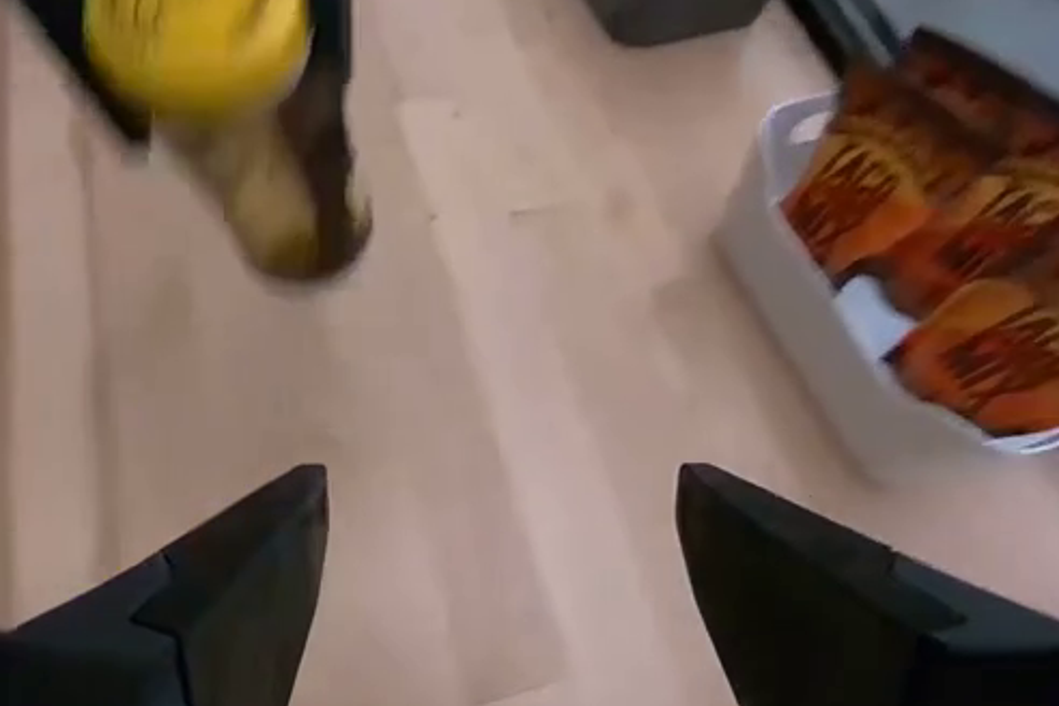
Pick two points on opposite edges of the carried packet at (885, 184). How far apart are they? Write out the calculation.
Actual size ≈ 6.3 cm
Edges: (831, 123), (921, 225)
Apparent size = √((921 - 831)² + (225 - 123)²) = 136 px
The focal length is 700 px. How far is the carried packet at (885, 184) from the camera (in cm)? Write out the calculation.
Distance = focal length × actual size / apparent size = 700 × 6.3 / 136 = 32.4 cm
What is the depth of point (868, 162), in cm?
32.5
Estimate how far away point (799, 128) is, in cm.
36.3
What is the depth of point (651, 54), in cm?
47.6
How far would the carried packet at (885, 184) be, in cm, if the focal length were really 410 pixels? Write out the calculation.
Distance = focal length × actual size / apparent size = 410 × 6.3 / 136 = 19.0 cm
